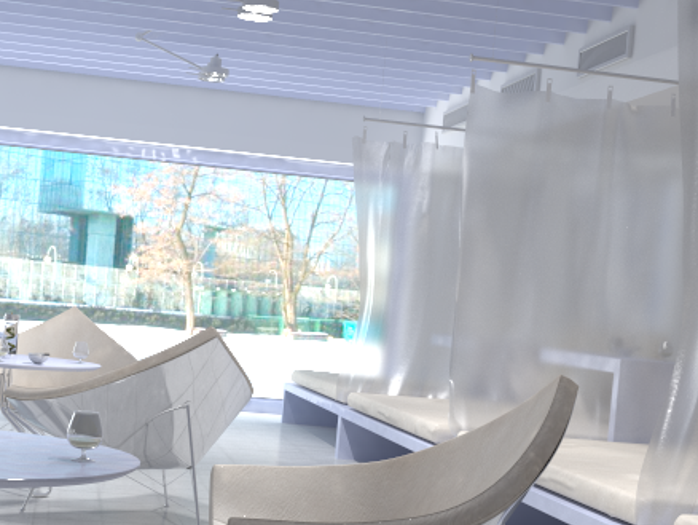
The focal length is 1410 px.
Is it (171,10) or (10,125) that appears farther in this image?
(10,125)

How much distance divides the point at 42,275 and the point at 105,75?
2.39 metres

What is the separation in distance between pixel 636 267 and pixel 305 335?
683 cm

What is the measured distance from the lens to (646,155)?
6200mm

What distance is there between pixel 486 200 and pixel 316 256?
269 inches

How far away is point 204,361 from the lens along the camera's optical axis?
5008 millimetres

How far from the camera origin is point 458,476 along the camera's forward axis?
3121 millimetres

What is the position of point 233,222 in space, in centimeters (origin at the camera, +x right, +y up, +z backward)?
(-104, 35, -1268)

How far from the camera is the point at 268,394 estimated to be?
1272 centimetres

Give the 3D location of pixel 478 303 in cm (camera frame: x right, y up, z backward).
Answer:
(56, -18, -608)

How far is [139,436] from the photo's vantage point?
16.6 feet

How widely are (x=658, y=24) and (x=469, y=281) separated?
1.68 meters

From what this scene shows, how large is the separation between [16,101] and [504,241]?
561 cm

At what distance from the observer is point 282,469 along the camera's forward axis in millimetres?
3319

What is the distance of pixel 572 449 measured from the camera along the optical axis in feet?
17.8

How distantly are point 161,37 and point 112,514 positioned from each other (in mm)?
4401

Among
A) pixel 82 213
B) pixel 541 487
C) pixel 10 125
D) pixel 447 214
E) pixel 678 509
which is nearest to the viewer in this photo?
pixel 678 509

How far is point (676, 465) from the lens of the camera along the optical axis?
3.87 m

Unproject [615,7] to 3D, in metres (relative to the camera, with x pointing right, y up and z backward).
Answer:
(1.36, 1.29, -7.36)

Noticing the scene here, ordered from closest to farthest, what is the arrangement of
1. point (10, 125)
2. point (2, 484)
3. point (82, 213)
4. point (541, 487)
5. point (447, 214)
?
point (2, 484)
point (541, 487)
point (447, 214)
point (10, 125)
point (82, 213)

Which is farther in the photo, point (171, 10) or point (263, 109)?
point (263, 109)

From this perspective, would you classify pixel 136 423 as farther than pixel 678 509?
Yes

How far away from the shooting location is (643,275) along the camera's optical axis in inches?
244
